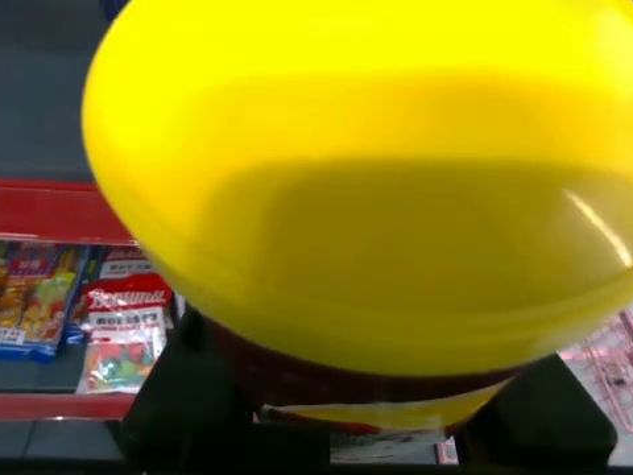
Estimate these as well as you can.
i need the depth for the point at column 85, row 63 Roughly 345 mm.
i need the depth for the point at column 21, row 50 Roughly 348 mm.
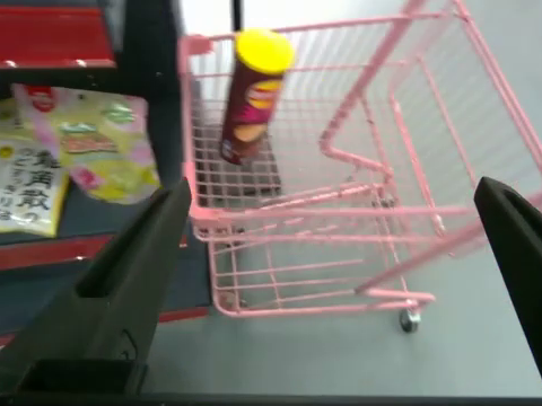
i need the depth for the yellow plastic lid near column 264, row 51 Roughly 437 mm.
i need the depth for the point at column 2, row 287 Roughly 978 mm.
